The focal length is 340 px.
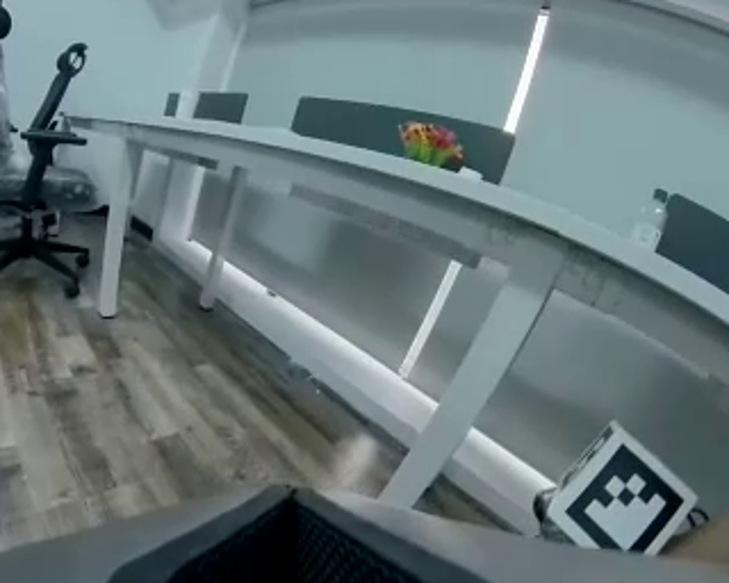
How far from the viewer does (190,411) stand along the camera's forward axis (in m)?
0.850

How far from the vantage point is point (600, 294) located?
0.357 meters

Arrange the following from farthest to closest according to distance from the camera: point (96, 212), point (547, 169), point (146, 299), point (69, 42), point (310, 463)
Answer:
point (96, 212)
point (69, 42)
point (146, 299)
point (547, 169)
point (310, 463)

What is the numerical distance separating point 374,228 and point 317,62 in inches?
36.46

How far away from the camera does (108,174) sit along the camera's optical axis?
219.1 cm

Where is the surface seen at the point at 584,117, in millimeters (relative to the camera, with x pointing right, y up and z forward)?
(739, 573, 1038)

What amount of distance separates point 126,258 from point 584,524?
84.64 inches

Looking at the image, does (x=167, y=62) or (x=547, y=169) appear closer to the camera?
(x=547, y=169)

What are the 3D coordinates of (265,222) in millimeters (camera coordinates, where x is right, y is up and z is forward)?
(-527, 387, 1807)

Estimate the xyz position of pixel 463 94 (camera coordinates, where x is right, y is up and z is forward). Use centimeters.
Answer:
(39.3, 74.1, 124.3)

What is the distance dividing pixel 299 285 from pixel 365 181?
1.243 meters

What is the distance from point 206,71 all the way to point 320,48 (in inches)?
31.40

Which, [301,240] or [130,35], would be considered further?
[130,35]

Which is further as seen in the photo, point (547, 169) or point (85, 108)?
point (85, 108)

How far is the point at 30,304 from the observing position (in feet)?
3.005

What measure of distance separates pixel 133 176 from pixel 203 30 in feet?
4.983

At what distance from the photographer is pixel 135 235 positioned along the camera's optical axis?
212.5 cm

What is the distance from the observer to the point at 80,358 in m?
0.815

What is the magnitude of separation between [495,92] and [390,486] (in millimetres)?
1313

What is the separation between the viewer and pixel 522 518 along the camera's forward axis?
93.3cm

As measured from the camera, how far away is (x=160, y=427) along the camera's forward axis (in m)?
0.746

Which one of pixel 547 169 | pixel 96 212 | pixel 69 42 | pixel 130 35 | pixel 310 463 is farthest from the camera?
pixel 96 212

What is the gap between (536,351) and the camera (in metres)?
1.158
